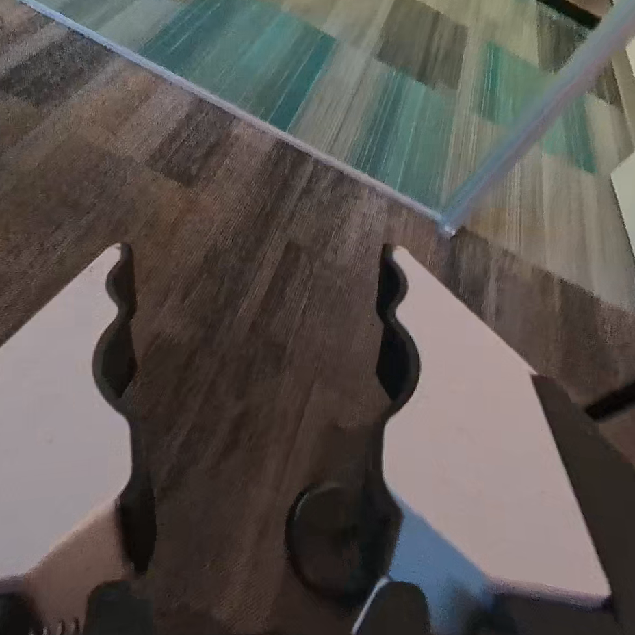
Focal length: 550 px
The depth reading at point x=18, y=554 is 6.1 cm.
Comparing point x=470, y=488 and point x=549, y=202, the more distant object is point x=549, y=202.
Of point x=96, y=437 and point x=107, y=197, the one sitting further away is point x=107, y=197.
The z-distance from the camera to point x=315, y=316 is 155.0 cm.
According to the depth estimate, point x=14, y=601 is 5.8 cm from the camera.
